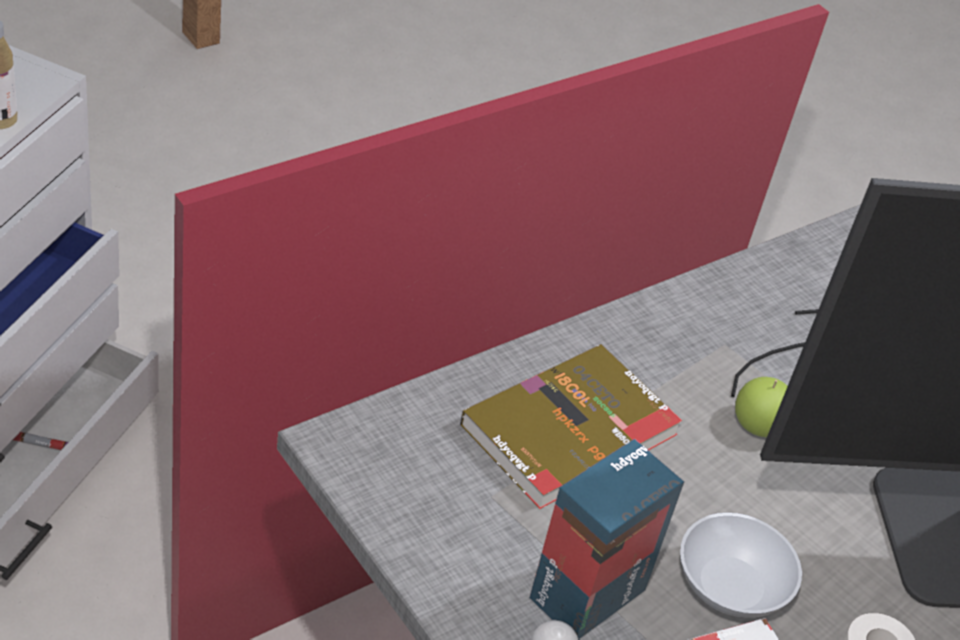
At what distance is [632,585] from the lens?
1411 millimetres

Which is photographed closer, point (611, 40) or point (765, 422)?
point (765, 422)

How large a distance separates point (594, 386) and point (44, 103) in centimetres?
89.0

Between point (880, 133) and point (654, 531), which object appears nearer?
point (654, 531)

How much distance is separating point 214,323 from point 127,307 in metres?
0.949

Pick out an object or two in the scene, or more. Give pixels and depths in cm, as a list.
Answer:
- box (605, 537): 129.3 cm
- book (567, 422): 155.8 cm

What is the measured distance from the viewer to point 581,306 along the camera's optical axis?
2072 millimetres

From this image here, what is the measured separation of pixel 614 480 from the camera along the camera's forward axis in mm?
1327

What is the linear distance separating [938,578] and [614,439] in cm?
33.8

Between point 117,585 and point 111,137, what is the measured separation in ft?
3.324

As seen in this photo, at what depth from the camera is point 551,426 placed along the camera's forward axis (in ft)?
5.088

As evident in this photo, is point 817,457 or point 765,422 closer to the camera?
point 817,457

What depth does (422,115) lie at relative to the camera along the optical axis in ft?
10.025

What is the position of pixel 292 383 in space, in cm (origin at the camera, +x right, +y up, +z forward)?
(-21.9, -7.4, 181.1)

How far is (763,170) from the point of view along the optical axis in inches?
83.34

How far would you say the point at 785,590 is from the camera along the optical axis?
1.446 metres

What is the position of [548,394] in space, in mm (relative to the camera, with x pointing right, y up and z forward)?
(70, -76, 1582)

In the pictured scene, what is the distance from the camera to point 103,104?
9.639 ft
